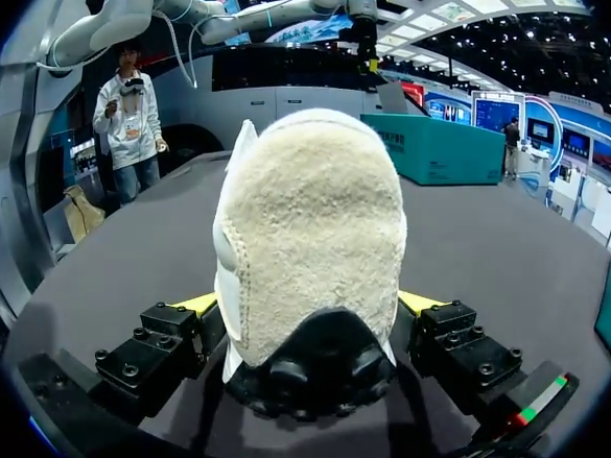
Seen from the camera, pixel (302, 99) lies at a depth of 2225 millimetres.
The z-distance from the camera to pixel (416, 181) is 410 millimetres.
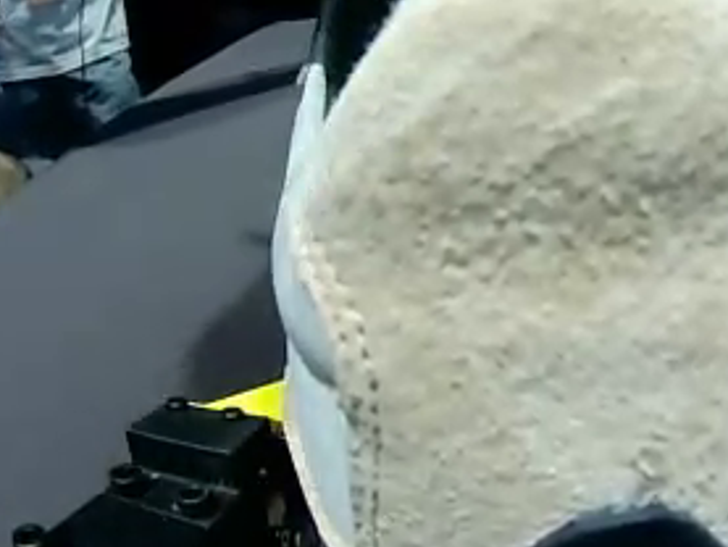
Seen from the camera, pixel (140, 353) lies at a depth of 200 millimetres.
The z-distance from the camera to pixel (342, 303) is 56 millimetres.
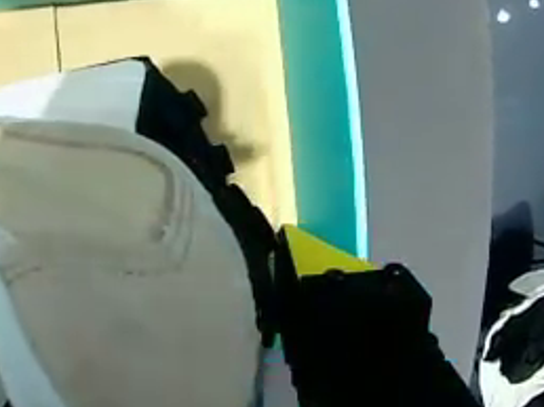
Seen from the camera, pixel (540, 226) lies at a depth of 1594 millimetres.
The z-distance from the camera to pixel (199, 79) is 397 millimetres.
